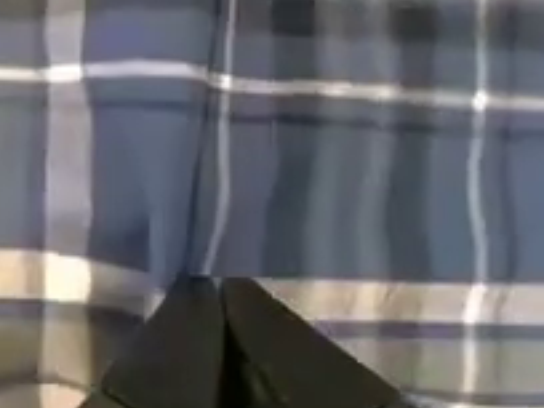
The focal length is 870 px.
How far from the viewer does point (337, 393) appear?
76mm

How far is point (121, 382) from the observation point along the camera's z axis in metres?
0.075

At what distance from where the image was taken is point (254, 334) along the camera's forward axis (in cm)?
8.8

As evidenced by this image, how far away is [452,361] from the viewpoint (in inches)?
5.67

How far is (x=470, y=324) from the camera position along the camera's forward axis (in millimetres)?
145

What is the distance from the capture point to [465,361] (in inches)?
5.69

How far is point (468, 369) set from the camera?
145mm

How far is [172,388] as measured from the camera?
0.244 feet

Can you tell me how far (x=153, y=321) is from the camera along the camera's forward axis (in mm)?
90
